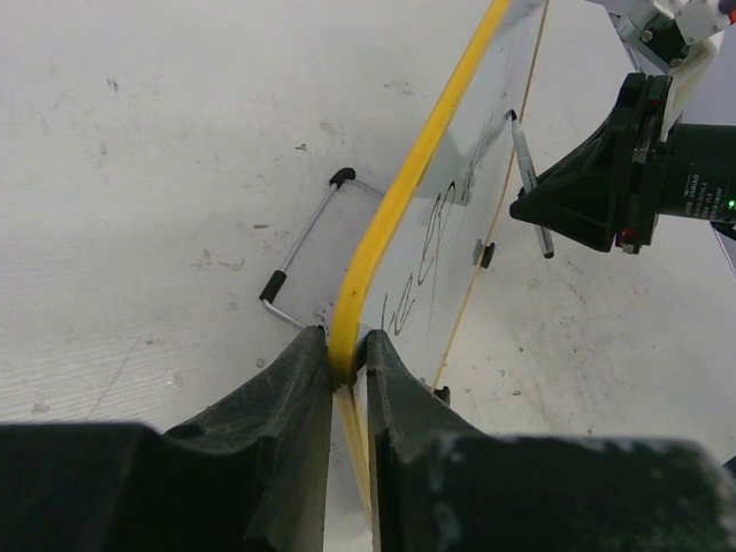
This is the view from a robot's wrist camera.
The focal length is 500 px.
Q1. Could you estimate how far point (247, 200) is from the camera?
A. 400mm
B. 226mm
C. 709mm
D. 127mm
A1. A. 400mm

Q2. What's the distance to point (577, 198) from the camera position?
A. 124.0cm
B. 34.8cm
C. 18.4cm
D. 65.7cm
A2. B. 34.8cm

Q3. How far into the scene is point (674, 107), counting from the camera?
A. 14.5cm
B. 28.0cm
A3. B. 28.0cm

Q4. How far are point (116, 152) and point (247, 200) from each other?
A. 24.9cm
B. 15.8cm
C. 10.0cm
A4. C. 10.0cm

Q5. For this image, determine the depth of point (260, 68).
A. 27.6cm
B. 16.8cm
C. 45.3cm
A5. C. 45.3cm

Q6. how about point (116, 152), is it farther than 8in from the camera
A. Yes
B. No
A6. A. Yes

